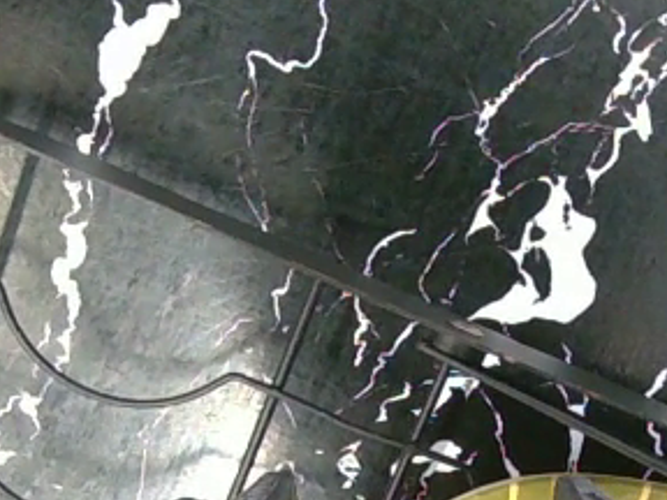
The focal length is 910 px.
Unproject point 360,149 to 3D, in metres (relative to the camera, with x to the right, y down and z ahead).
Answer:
(0.008, -0.026, 0.248)

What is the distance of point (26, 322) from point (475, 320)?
0.121 m

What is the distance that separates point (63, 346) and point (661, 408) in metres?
0.167

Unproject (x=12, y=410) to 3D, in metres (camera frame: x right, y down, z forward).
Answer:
(-0.087, 0.044, 0.253)

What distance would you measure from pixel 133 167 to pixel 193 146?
0.055ft

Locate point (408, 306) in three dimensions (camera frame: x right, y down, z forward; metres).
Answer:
(0.021, 0.016, 0.249)

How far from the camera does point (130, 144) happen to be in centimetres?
24.9

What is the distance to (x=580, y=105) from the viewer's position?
0.810ft

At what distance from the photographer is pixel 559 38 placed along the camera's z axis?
246 millimetres

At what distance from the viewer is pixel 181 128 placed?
249 millimetres

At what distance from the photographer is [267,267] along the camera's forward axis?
9.84 inches

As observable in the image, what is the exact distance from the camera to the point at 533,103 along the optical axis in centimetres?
24.7

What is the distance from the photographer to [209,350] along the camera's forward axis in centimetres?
25.1

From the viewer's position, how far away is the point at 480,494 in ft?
0.634

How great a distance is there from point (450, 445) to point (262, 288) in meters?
0.068

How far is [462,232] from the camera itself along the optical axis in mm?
249

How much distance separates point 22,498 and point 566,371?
0.509 feet

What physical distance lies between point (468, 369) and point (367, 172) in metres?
0.061
